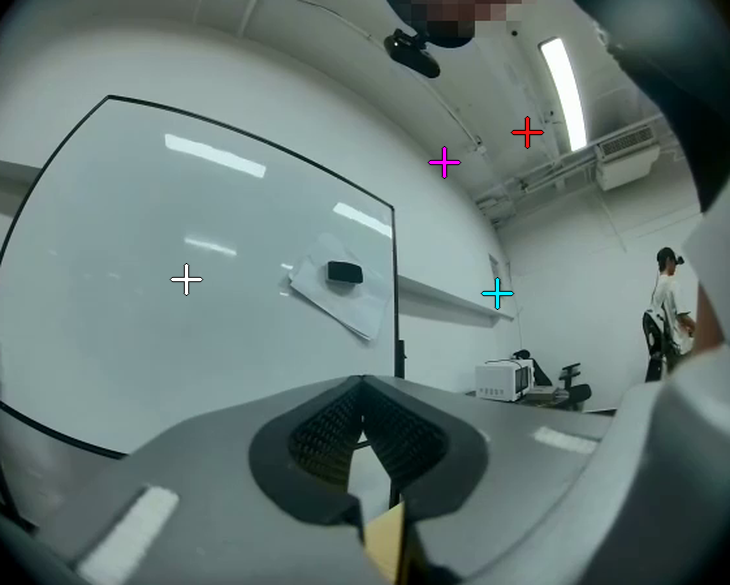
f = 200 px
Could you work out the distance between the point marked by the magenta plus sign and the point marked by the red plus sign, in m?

Going straight from the point marked by the magenta plus sign to the point marked by the red plus sign covers 1.19m.

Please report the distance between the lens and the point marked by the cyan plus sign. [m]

By my estimate, the point marked by the cyan plus sign is 2.05m from the camera.

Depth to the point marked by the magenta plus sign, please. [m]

The z-distance from the camera to the point marked by the magenta plus sign is 2.02m.

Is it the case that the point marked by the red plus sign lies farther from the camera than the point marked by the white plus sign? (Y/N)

Y

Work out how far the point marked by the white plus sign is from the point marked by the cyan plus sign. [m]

Straight-line distance, the point marked by the white plus sign to the point marked by the cyan plus sign: 2.59m.

